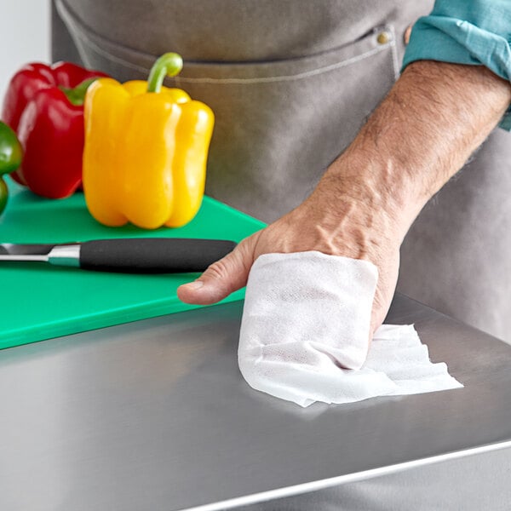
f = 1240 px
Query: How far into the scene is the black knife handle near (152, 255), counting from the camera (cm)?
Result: The depth is 82.1 centimeters.
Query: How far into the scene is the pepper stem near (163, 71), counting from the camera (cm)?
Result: The depth is 94.9 centimeters.
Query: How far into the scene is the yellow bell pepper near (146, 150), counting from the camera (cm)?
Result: The depth is 93.8 centimeters.
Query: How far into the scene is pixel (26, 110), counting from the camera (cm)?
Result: The depth is 102.4 centimeters.
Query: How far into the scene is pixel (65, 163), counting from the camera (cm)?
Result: The depth is 100.5 centimeters.
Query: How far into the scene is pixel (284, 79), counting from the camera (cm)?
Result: The depth is 103.2 centimeters.
